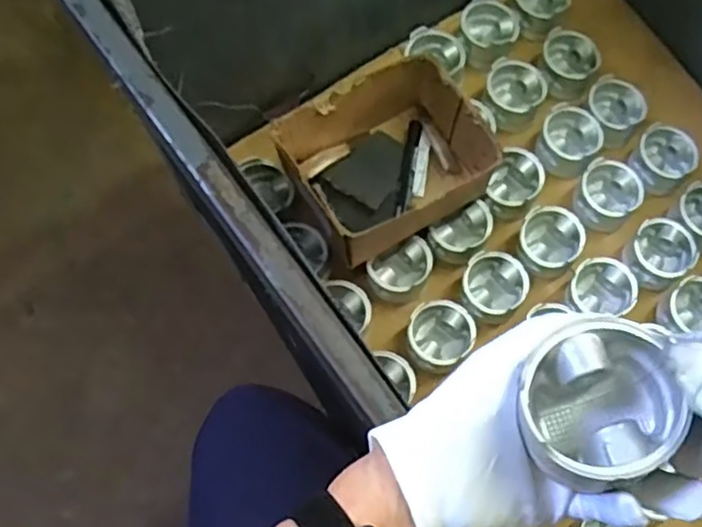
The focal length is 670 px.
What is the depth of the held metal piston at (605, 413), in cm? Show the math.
Endpoints: (603, 315), (603, 492)
Physical size ≈ 8.7 cm
Size in pixels = 492 - 315 = 177 px
Depth = focal length × physical size / size in pixels = 670 × 8.7 / 177 = 32.9 cm
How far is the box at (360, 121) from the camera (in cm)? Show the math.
Endpoints: (301, 198), (470, 104)
Physical size ≈ 22.8 cm
Size in pixels = √((470 - 301)² + (198 - 104)²) = 193 px
Depth = focal length × physical size / size in pixels = 670 × 22.8 / 193 = 79.2 cm
